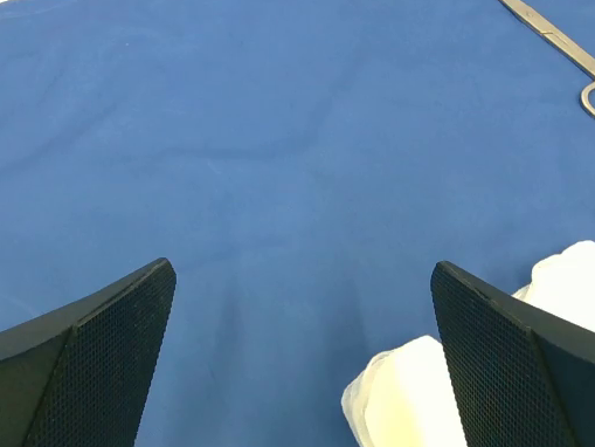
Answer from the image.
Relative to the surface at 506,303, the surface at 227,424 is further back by 0.081 m.
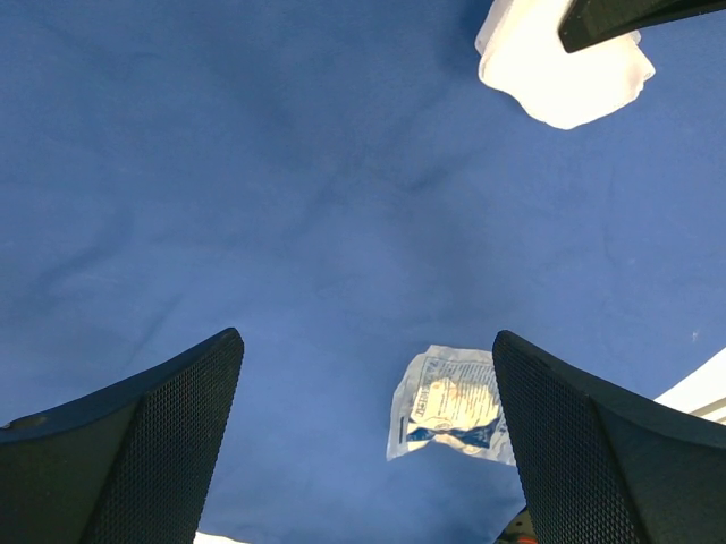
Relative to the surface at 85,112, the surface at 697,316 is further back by 0.084 m.
